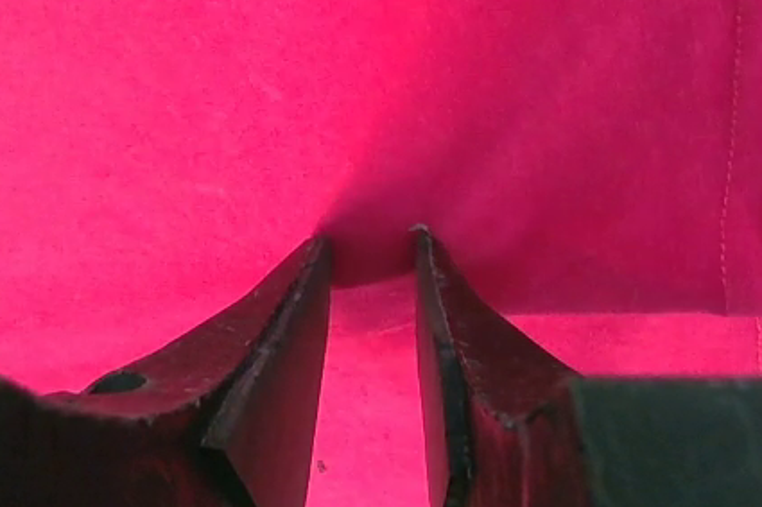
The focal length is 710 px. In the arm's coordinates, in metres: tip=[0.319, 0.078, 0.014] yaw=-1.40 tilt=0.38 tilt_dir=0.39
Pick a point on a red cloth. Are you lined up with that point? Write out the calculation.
Red cloth: at (547, 2)
Where the gripper would land: (373, 245)
Offset right in the image ≈ 0.033 m
Offset up in the image ≈ 0.053 m
Image right, in the arm's axes = (cos(yaw), sin(yaw)) = (cos(-1.40), sin(-1.40)) = (0.170, -0.985)
Image up, in the arm's axes = (-sin(yaw), cos(yaw)) = (0.985, 0.170)
Move = offset right × image right + offset up × image up = 0.033 × (0.170, -0.985) + 0.053 × (0.985, 0.170) = (0.058, -0.023) m
New position = tip + move = (0.319, 0.078) + (0.058, -0.023) = (0.377, 0.055) m
Length of the move = √(0.058² + (-0.023)²) = 0.062 m
Lined up (within 0.02 m)? 0.062 ≥ 0.02, so no
